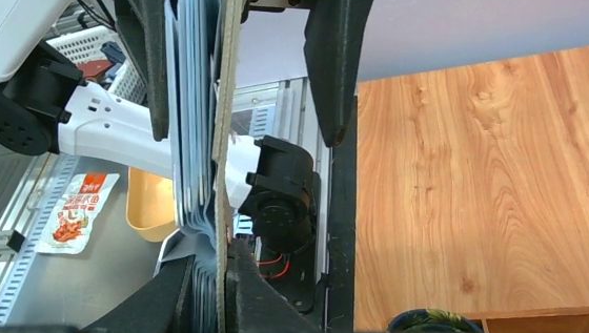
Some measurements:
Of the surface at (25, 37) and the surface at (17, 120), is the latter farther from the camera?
yes
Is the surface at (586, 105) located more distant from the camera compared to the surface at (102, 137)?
yes
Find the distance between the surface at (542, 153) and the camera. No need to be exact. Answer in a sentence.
Relative to the camera, the surface at (542, 153) sits at a depth of 57 centimeters.
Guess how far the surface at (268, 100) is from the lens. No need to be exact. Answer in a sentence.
The range from the camera to the surface at (268, 100) is 76 centimeters.
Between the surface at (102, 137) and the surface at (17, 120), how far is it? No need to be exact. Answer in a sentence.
Measured point to point, the surface at (17, 120) and the surface at (102, 137) are 7 centimeters apart.
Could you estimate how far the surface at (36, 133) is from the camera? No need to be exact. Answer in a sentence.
The distance between the lens and the surface at (36, 133) is 39 centimeters.
